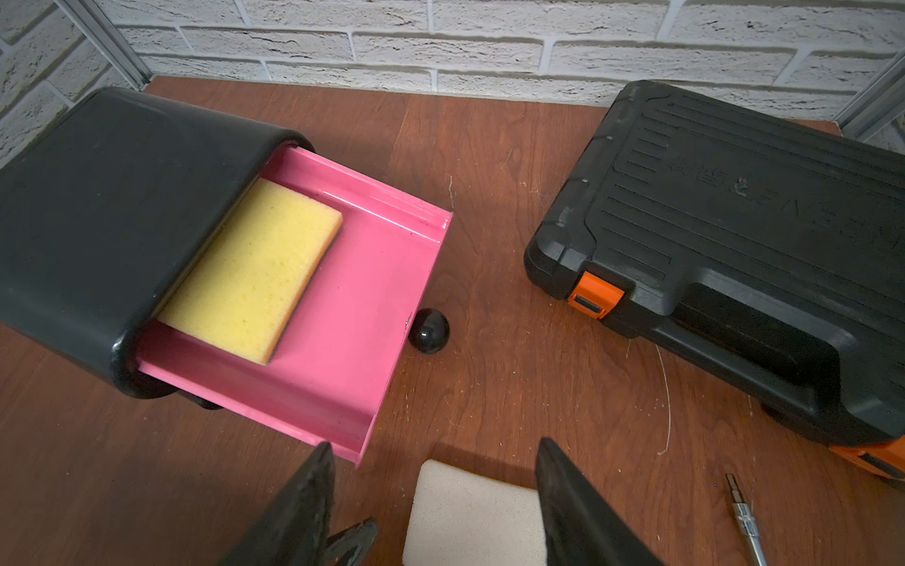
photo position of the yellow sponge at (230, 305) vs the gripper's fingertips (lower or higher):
higher
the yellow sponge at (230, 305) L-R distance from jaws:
13.6 cm to the left
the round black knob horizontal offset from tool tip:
0.9 cm to the left
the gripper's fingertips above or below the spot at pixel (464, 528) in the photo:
above
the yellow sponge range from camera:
20.8 cm
